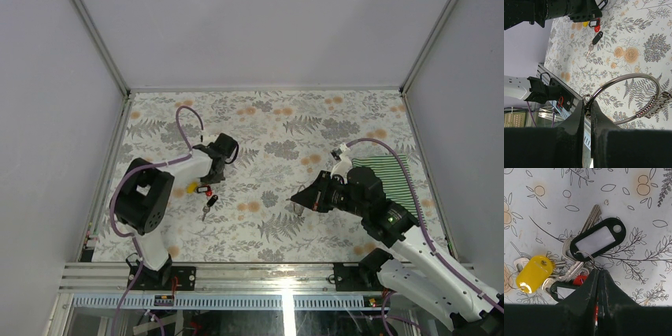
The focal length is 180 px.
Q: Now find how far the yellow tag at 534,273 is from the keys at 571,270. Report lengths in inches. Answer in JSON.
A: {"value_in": 1.4}
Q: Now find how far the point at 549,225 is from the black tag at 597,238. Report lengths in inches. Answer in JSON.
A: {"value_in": 1.6}
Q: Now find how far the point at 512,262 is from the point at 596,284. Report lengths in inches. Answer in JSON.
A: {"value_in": 4.0}
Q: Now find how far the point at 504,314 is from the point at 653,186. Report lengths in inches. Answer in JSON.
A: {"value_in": 4.6}
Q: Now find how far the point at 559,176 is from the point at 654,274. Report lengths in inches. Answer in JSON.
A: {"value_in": 4.1}
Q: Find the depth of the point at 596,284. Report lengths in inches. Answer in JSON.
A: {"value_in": 4.2}
